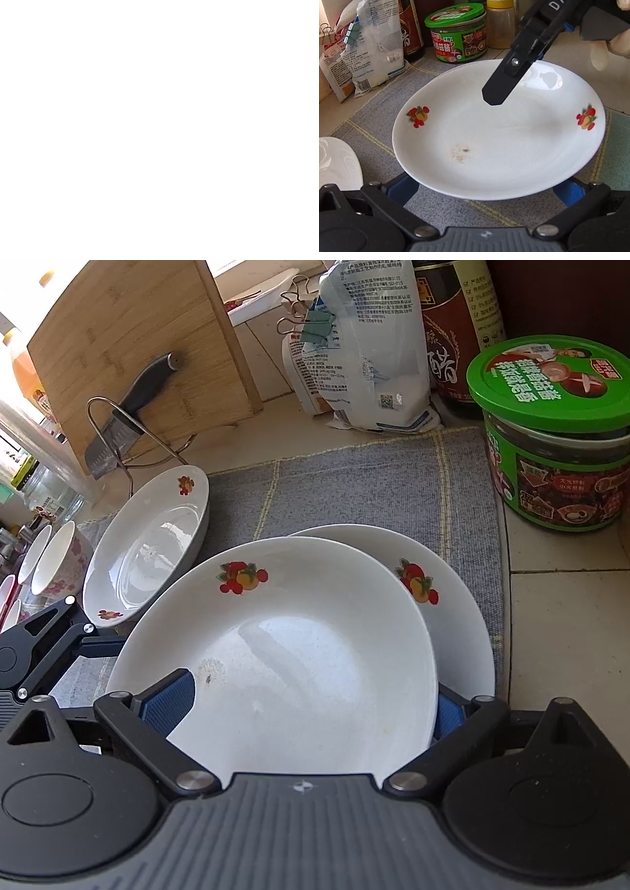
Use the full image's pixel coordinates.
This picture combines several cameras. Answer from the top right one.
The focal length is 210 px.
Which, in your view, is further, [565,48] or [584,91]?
[565,48]

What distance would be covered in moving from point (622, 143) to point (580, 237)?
19.1 centimetres

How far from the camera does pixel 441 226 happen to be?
0.160m

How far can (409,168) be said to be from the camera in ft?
0.412

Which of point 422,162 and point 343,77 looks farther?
point 343,77

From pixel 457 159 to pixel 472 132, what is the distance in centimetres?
3.2

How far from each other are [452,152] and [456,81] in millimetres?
85

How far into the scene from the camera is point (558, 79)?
188 mm

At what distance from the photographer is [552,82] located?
193 mm

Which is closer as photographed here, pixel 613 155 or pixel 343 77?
pixel 613 155

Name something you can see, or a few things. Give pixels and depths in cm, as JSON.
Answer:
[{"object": "fruit-patterned plate", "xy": [503, 139], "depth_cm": 17.4}]

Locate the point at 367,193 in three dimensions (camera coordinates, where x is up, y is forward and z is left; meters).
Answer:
(-0.031, 0.084, 0.050)

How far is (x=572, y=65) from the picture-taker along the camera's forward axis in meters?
0.304

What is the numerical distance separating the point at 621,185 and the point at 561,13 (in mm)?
164

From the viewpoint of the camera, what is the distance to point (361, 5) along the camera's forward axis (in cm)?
24.2

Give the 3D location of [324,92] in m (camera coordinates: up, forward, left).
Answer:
(0.045, 0.233, 0.209)

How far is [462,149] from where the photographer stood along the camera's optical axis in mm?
171

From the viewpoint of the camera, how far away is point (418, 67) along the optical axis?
0.337m
